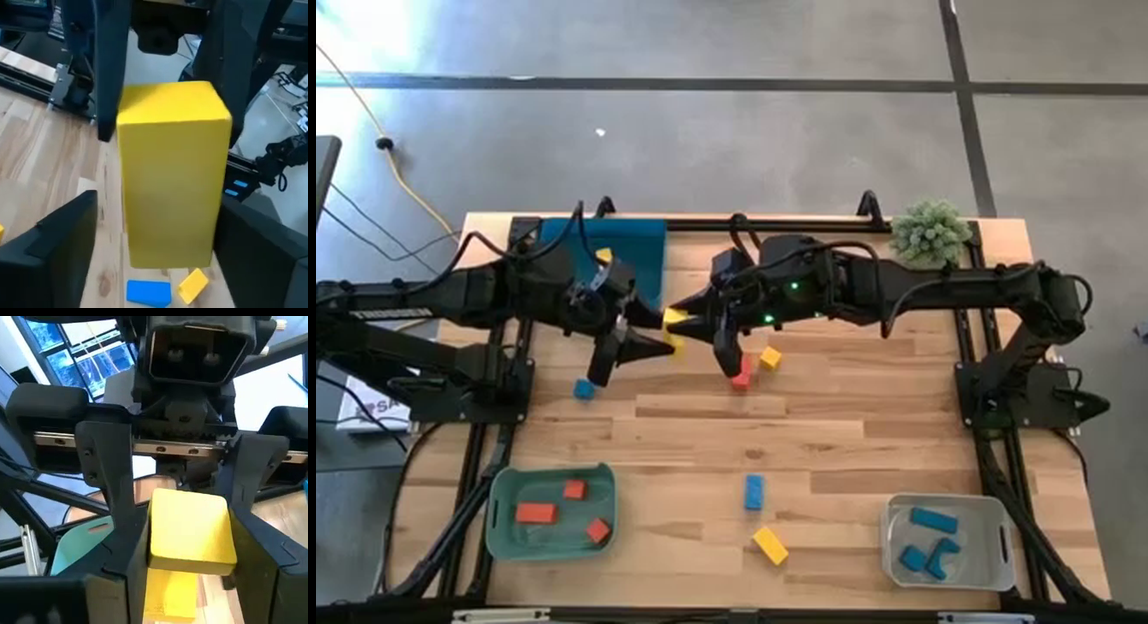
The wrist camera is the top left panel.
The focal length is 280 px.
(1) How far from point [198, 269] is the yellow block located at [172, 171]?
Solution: roughly 18.2 inches
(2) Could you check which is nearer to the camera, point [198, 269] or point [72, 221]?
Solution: point [72, 221]
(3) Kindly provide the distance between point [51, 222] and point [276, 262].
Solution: roughly 2.3 inches
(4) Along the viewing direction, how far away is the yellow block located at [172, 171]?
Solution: roughly 3.2 inches
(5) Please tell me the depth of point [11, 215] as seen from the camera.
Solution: roughly 16.0 inches
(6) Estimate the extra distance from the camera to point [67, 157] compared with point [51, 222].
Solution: roughly 19.0 inches
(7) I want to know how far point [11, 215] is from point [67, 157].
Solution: roughly 7.0 inches
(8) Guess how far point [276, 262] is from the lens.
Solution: roughly 2.6 inches
